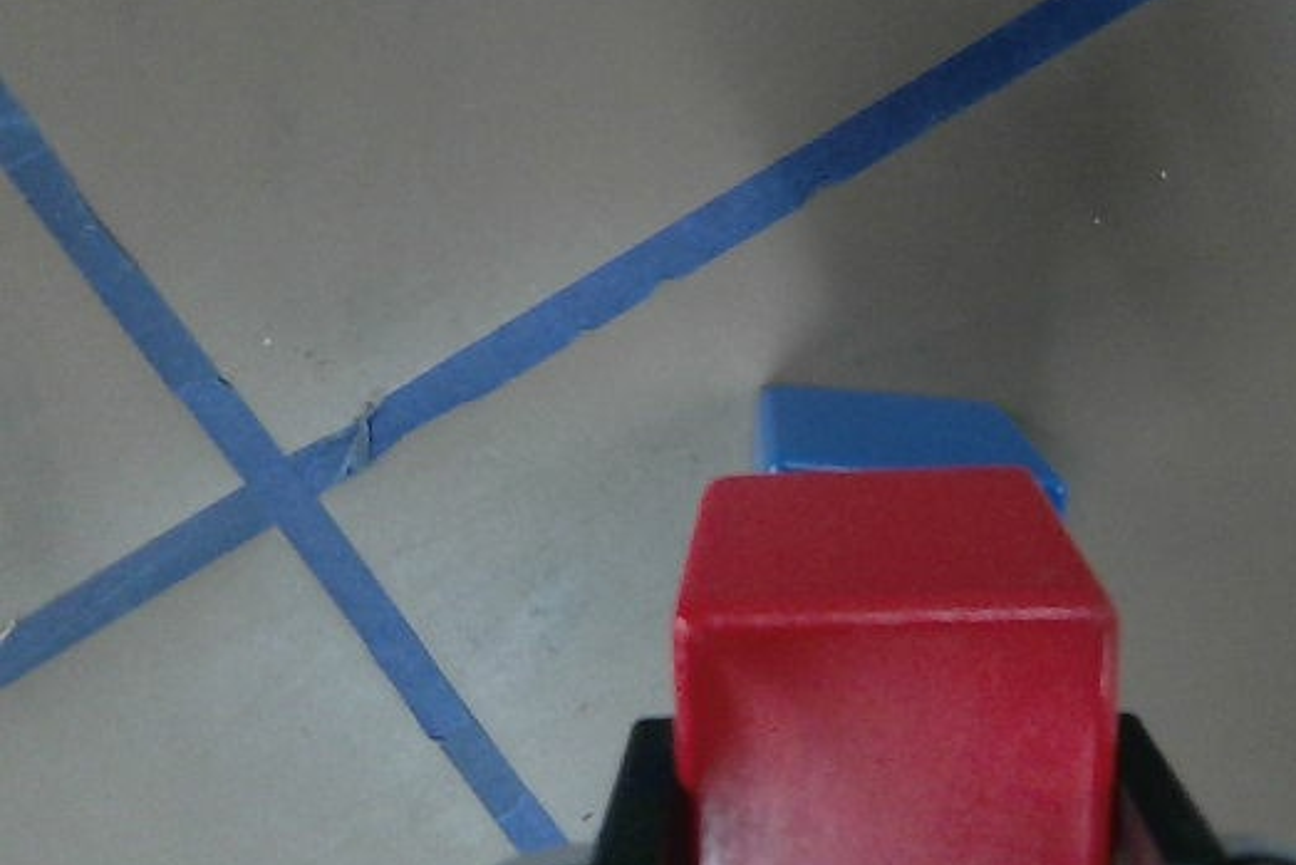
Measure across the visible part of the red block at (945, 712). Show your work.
True size ≈ 4.9 cm
Opposite edges: (677, 712), (1113, 712)
Apparent size = 1113 − 677 = 436 px
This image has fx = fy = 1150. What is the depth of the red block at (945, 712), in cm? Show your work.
Depth = focal length × true size ÷ apparent size = 1150 × 4.9 ÷ 436 = 12.9 cm
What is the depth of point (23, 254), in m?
0.216
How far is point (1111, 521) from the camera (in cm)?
24.0
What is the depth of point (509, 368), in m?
0.226
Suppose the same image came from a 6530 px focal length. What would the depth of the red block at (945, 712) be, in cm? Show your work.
Depth = focal length × true size ÷ apparent size = 6530 × 4.9 ÷ 436 = 73.4 cm
